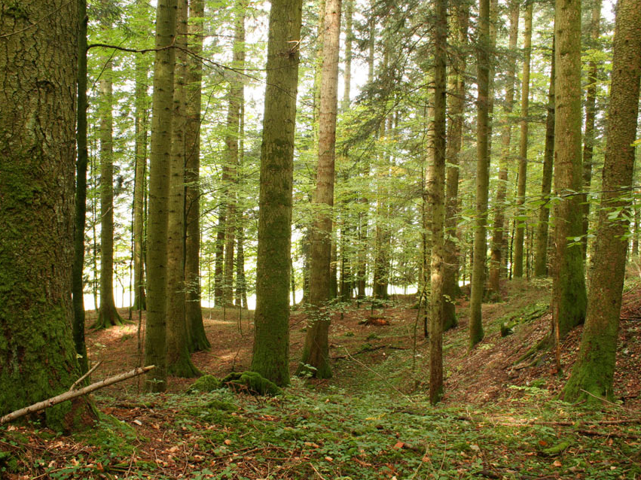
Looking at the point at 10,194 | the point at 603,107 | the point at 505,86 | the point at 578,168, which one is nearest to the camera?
the point at 10,194

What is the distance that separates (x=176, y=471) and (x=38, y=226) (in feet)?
6.38

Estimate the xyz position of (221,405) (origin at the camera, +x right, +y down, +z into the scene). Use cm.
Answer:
(-102, 170, 426)

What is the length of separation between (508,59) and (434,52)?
12.9ft

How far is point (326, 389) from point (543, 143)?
65.9 ft

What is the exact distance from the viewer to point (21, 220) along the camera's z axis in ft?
9.22

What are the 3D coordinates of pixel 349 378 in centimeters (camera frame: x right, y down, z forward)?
(69, 334, 1000)

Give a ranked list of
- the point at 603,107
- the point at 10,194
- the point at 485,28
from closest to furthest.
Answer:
the point at 10,194
the point at 485,28
the point at 603,107

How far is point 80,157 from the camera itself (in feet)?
14.4

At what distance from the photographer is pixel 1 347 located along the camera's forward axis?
271 centimetres

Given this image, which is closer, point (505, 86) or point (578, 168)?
point (578, 168)

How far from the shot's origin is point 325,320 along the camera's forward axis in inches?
367

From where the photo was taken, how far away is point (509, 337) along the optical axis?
9497 mm

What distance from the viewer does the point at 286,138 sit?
622 cm

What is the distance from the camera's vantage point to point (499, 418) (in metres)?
4.99

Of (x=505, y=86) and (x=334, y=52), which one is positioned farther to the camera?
(x=505, y=86)

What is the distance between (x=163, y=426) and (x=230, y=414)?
0.73 meters

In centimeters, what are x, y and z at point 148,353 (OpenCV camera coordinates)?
(-257, 169, 620)

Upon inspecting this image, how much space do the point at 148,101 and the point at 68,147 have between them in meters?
7.75

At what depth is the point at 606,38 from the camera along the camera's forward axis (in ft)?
43.9

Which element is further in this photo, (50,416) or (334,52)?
(334,52)

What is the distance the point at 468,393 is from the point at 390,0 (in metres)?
7.52

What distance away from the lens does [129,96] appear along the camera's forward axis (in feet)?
36.7
